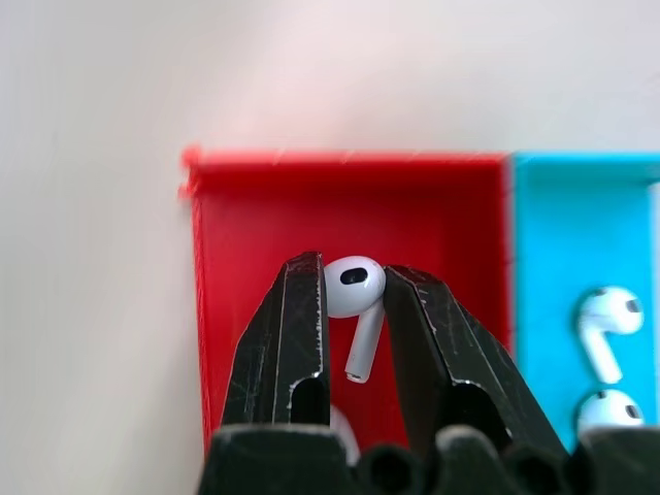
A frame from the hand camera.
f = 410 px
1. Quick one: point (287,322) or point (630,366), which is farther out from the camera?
point (630,366)
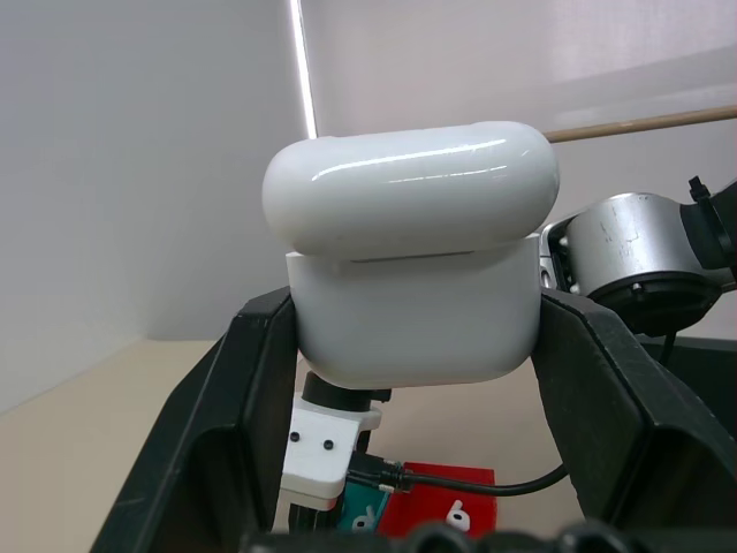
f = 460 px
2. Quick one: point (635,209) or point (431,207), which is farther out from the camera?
point (635,209)
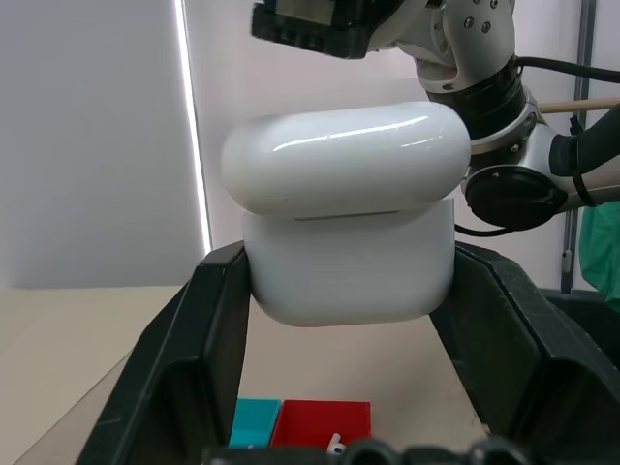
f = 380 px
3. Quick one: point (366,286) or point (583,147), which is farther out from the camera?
point (583,147)
